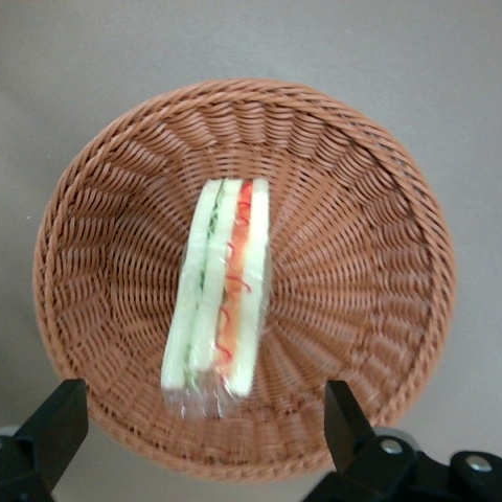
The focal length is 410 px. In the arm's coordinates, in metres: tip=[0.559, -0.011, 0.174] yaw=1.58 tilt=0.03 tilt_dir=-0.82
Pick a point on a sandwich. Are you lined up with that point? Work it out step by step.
Sandwich: pixel (219, 288)
Going straight down, the gripper lands at: (219, 328)
Error right in the image ≈ -0.001 m
Error up in the image ≈ 0.018 m
Image right, in the arm's axes = (cos(yaw), sin(yaw)) = (cos(1.58), sin(1.58)) = (-0.009, 1.000)
Image up, in the arm's axes = (-sin(yaw), cos(yaw)) = (-1.000, -0.009)
Move = error right × image right + error up × image up = -0.001 × (-0.009, 1.000) + 0.018 × (-1.000, -0.009) = (-0.018, -0.001) m
New position = tip + move = (0.559, -0.011) + (-0.018, -0.001) = (0.541, -0.012) m
Distance to move = √((-0.018)² + (-0.001)²) = 0.018 m
Lined up (within 0.02 m)? 0.018 < 0.02, so yes
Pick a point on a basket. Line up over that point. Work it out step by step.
Basket: pixel (361, 263)
Going straight down, the gripper lands at: (219, 328)
Error right in the image ≈ 0.105 m
Error up in the image ≈ 0.017 m
Image right, in the arm's axes = (cos(yaw), sin(yaw)) = (cos(1.58), sin(1.58)) = (-0.009, 1.000)
Image up, in the arm's axes = (-sin(yaw), cos(yaw)) = (-1.000, -0.009)
Move = error right × image right + error up × image up = 0.105 × (-0.009, 1.000) + 0.017 × (-1.000, -0.009) = (-0.018, 0.105) m
New position = tip + move = (0.559, -0.011) + (-0.018, 0.105) = (0.541, 0.094) m
Distance to move = √((-0.018)² + 0.105²) = 0.107 m
Already lined up (within 0.02 m)? 0.107 ≥ 0.02, so no
